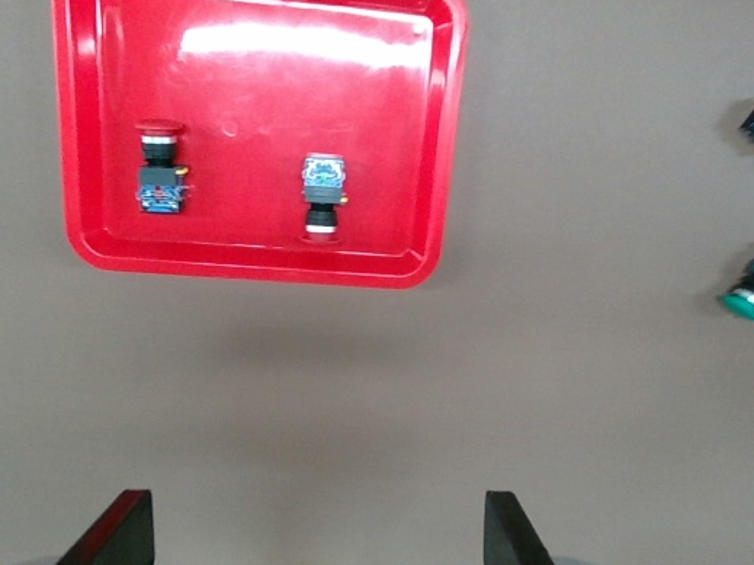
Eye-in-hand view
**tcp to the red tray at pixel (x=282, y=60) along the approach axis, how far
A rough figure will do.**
34 centimetres

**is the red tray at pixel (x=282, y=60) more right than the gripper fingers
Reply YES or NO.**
NO

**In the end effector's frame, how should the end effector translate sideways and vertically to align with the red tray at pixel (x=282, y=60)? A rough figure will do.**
5 centimetres to the left / 23 centimetres up

